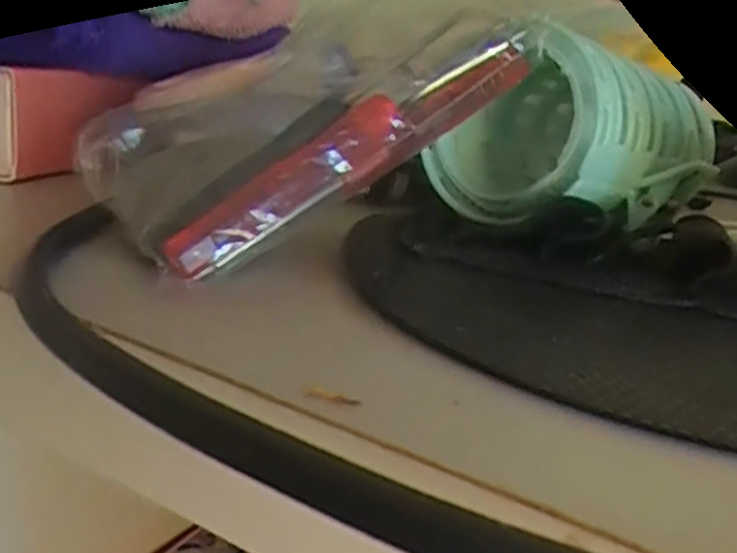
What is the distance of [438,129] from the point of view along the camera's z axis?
14.6 centimetres

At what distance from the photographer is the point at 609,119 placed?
15.1 cm

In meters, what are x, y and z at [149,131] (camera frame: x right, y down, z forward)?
(-0.051, -0.034, 0.175)

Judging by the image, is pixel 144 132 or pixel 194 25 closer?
pixel 144 132

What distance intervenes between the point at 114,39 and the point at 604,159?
0.409ft

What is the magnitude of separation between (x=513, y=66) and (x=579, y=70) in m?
0.013

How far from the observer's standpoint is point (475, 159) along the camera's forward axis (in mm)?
183

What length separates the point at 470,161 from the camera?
0.182 m

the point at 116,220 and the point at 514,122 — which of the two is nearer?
the point at 116,220

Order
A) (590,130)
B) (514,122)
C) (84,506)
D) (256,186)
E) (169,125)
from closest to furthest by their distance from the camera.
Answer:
(256,186) < (590,130) < (169,125) < (514,122) < (84,506)

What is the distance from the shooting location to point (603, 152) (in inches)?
6.01

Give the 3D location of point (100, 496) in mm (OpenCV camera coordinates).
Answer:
(-151, 124, 421)

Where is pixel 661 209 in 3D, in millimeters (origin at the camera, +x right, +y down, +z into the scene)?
(66, -15, 169)

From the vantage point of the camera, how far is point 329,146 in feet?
0.433

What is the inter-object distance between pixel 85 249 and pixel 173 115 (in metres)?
0.046

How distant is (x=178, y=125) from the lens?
7.01 inches

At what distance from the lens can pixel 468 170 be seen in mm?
180

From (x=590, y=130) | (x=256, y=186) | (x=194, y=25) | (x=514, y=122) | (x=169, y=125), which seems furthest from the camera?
(x=194, y=25)

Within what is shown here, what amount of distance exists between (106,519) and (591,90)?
394 mm

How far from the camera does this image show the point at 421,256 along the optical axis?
150 mm

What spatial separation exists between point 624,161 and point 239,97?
0.104 m

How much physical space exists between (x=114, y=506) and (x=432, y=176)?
0.346 metres
